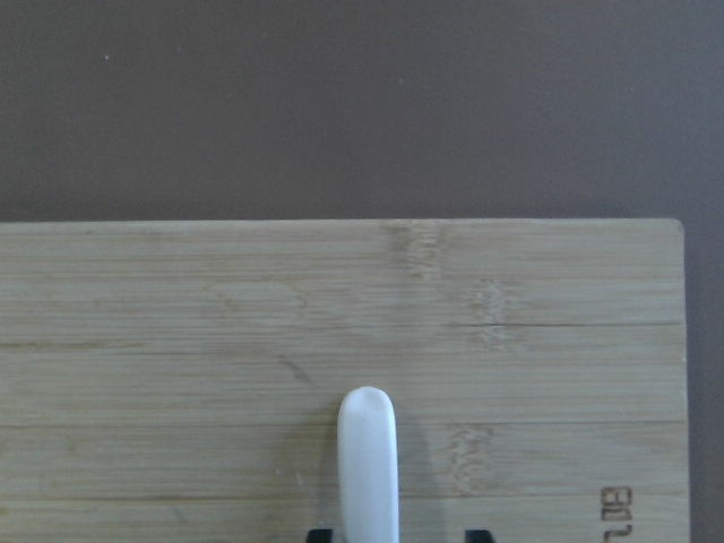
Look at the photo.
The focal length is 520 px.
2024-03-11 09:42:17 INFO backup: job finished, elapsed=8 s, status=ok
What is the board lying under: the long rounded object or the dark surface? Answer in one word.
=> Object
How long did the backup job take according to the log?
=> The backup job took 8 seconds.
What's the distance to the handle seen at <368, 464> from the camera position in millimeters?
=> 147 millimetres
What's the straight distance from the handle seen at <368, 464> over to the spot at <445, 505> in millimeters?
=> 33 millimetres
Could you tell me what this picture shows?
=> A smooth, white, round-ended object rests on a light wooden board with visible grain, which lies on a plain dark surface, with two dark tips just visible at the bottom edge.
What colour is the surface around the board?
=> The surface around the board is dark grey.
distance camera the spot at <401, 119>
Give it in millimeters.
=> 182 millimetres
